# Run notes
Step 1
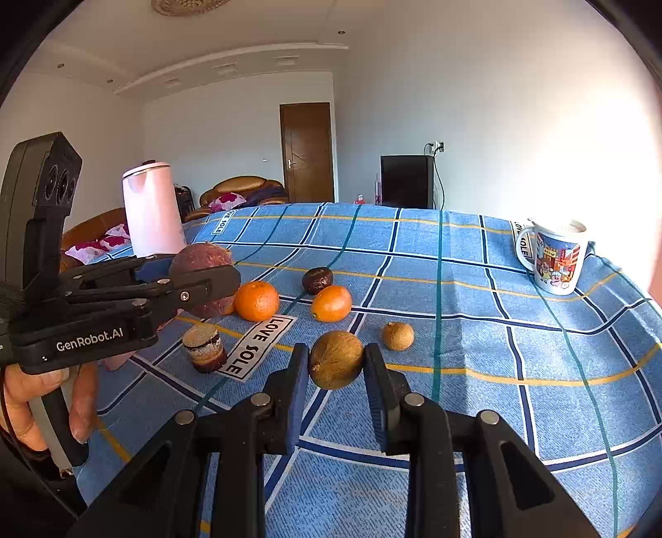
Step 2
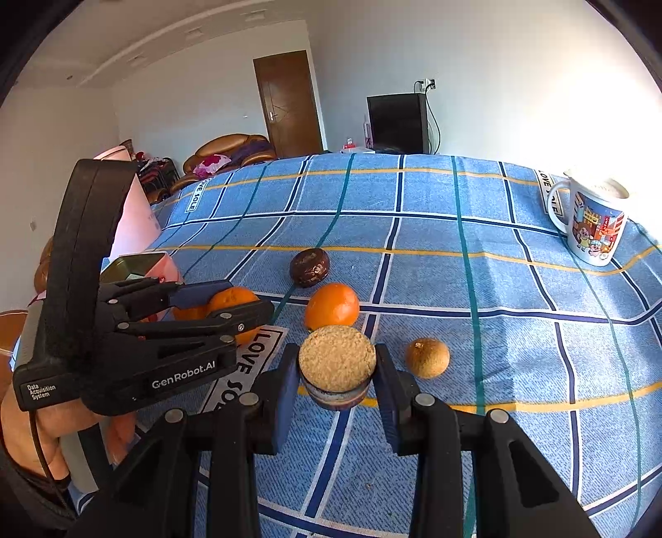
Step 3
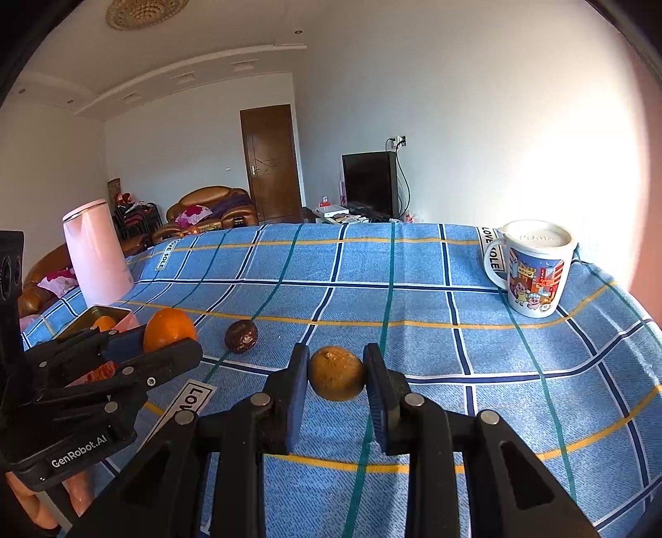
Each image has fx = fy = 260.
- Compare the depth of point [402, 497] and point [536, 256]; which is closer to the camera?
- Point [402, 497]
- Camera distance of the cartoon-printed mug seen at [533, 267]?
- Approximately 20.7 cm
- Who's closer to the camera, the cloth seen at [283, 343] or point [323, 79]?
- The cloth seen at [283, 343]
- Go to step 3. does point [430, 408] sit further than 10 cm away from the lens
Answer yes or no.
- No
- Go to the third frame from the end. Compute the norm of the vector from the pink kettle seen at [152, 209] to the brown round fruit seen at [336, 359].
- Approximately 52.4 cm
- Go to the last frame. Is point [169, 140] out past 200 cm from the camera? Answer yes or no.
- Yes
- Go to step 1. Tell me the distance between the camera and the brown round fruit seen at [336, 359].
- Approximately 10.8 cm
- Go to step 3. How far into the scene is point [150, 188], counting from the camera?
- Approximately 321.1 cm
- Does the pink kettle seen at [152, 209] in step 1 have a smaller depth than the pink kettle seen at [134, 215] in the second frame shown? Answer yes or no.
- No
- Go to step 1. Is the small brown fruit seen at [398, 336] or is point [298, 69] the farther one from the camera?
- Point [298, 69]
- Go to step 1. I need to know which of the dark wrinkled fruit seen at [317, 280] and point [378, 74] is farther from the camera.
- Point [378, 74]
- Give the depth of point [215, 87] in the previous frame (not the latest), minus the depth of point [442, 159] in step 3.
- 157.9 cm
